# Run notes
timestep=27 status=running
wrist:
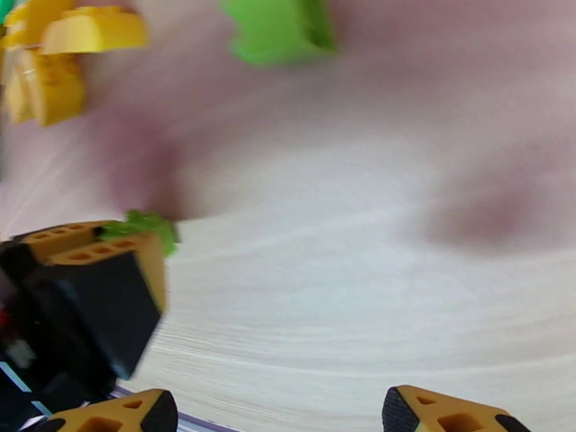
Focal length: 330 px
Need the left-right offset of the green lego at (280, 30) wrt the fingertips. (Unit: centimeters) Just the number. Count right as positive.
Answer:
-0.1
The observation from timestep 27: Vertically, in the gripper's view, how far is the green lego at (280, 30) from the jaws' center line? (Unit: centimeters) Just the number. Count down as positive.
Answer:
-10.2
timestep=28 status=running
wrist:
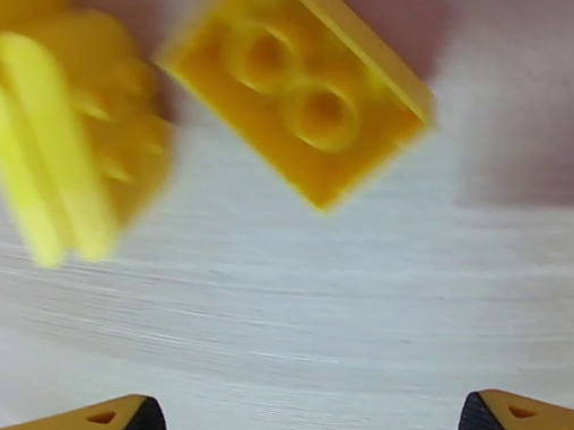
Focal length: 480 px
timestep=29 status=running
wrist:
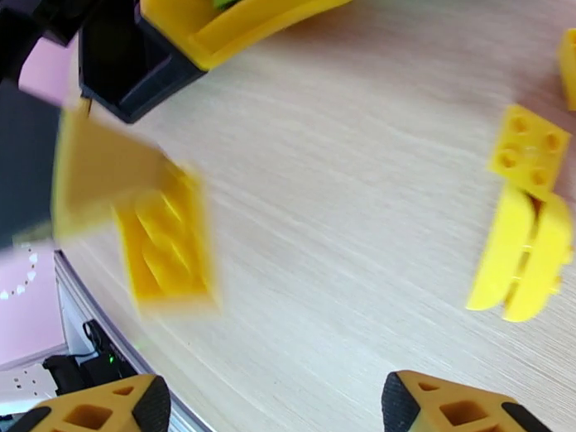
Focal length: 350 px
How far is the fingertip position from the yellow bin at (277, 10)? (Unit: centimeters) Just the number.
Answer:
18.9
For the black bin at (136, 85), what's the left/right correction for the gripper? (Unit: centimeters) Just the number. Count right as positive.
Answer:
-11.5
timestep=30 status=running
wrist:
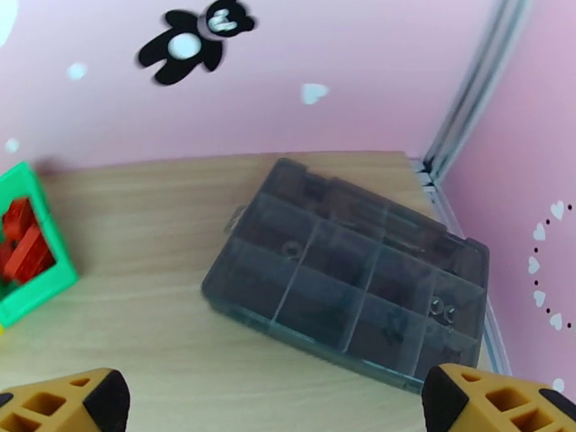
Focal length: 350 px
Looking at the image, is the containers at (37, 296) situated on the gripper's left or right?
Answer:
left
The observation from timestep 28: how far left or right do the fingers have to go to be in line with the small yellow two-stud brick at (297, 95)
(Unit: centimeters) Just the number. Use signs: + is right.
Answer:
-0.4
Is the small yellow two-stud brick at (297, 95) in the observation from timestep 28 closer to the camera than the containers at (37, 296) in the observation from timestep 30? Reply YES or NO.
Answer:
YES
